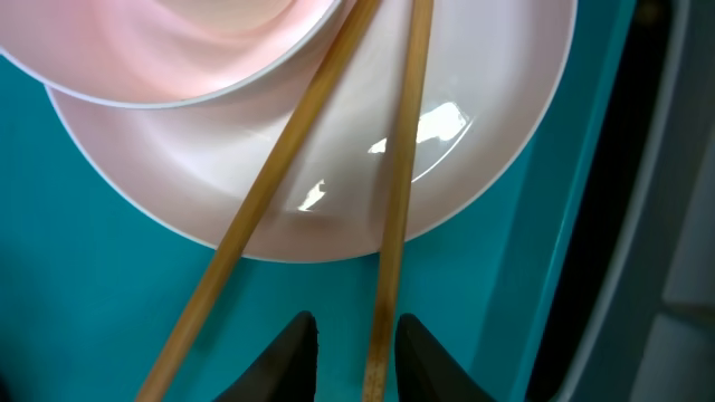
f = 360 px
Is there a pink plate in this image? Yes.
